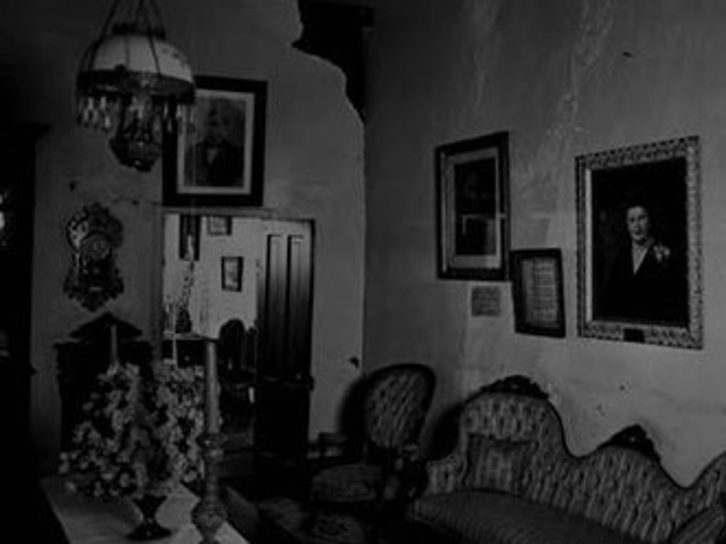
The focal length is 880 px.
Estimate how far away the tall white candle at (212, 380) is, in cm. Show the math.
Edge pixels: (212, 338), (213, 434)
Real span: about 29.2 cm
Apparent span = sqrt((213 - 212)^2 + (434 - 338)^2) = 96 px
Distance from the camera = focal length * real span / apparent span = 880 * 29.2 / 96 = 267.7 cm
